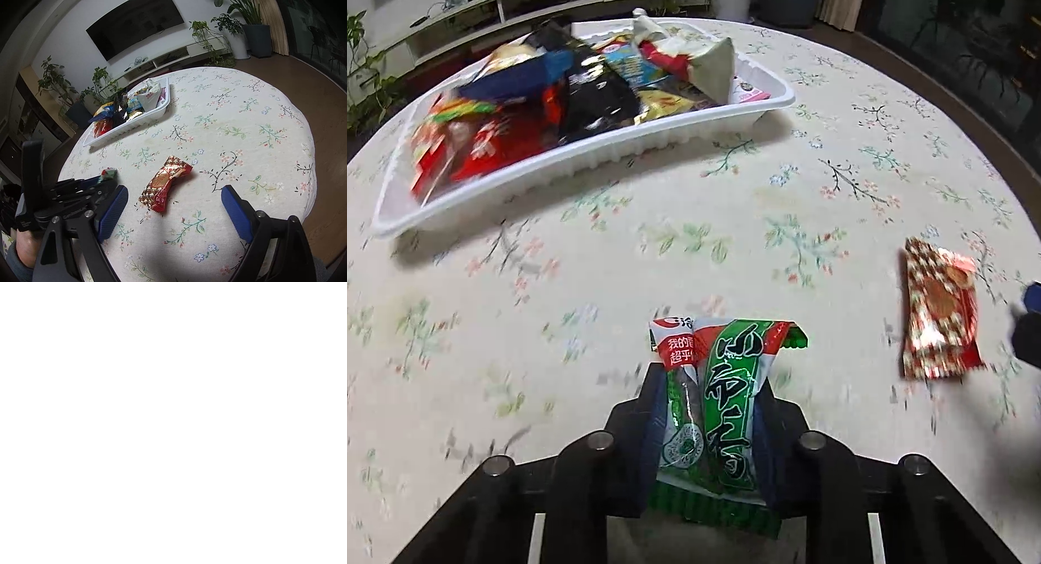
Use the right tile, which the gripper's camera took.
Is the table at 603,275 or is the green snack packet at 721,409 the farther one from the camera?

The table.

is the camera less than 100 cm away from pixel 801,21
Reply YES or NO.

NO.

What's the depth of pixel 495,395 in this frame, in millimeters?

~132 mm.

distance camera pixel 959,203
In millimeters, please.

~214 mm.

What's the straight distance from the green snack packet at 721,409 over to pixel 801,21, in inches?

~95.2 in.

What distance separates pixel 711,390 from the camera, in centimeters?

~10.8 cm.

